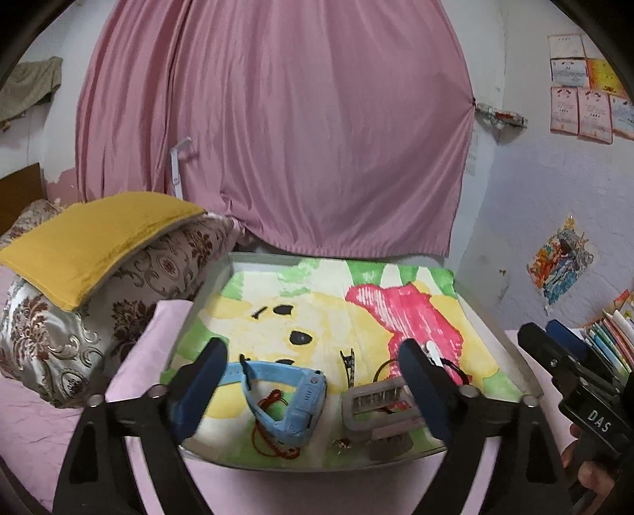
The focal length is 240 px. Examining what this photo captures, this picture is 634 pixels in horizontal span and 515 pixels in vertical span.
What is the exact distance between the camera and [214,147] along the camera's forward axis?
1.05 metres

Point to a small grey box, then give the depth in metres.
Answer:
(377, 408), 0.167 metres

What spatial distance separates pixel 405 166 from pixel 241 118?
845 mm

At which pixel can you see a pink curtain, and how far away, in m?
[277, 131], 1.010 m

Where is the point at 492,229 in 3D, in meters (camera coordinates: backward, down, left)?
(-1.110, -0.266, -1.033)

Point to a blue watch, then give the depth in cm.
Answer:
(301,396), 13.8 cm

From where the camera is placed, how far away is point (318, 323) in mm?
261

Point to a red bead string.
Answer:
[290, 453]

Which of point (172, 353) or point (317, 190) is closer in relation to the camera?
point (172, 353)

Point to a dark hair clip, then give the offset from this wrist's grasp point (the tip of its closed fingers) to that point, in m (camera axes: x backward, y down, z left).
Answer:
[349,367], offset (-0.083, 0.049, -0.034)

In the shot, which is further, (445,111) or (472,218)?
(472,218)

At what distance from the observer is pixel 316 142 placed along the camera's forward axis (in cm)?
102.7

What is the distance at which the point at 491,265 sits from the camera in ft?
3.65

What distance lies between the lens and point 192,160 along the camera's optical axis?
3.567 ft

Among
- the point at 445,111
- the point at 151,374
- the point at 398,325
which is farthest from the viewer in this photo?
the point at 445,111

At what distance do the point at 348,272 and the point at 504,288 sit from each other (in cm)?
116.5

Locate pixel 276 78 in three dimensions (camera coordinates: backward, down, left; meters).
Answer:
(-0.858, -0.928, 0.170)

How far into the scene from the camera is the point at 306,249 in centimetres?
130.1

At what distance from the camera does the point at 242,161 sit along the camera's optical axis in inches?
42.65

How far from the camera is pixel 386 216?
4.028ft

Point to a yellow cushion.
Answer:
(91, 242)

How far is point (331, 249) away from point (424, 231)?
0.54 m

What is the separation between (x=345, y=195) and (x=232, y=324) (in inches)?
41.62
